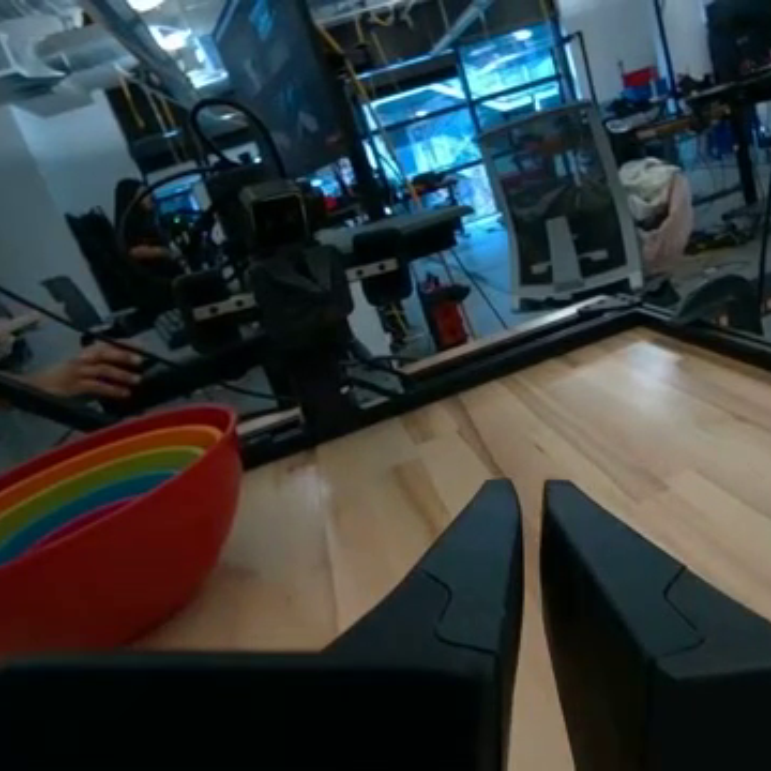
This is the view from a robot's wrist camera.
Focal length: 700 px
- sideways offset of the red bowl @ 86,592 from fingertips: Left 23.3 centimetres
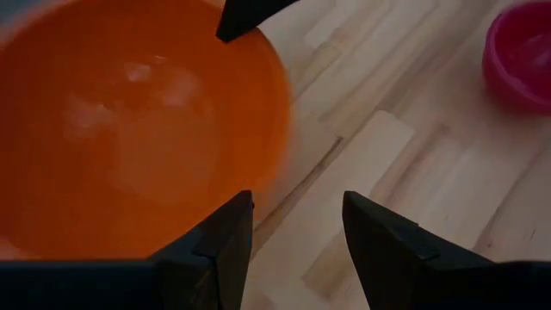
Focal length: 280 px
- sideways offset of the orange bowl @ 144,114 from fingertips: Left 13.1 centimetres
